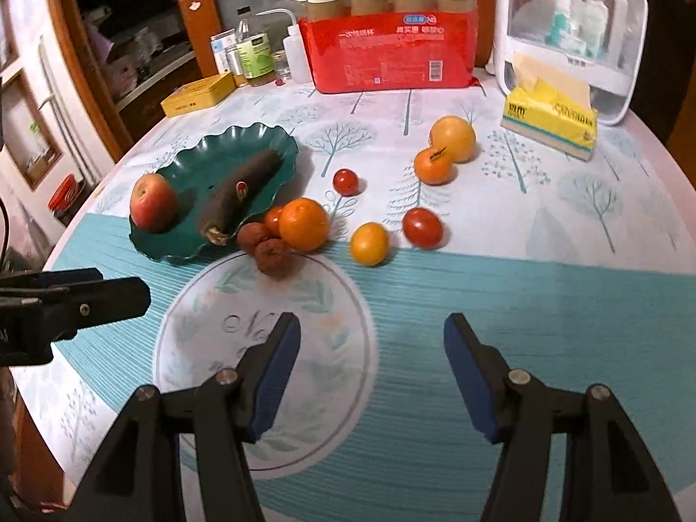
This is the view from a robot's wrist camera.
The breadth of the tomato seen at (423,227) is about 4 cm.
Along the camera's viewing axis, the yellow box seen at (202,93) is 53 cm out.
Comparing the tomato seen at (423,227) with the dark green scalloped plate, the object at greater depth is the dark green scalloped plate.
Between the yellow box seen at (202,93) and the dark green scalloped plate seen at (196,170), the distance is 30 cm.
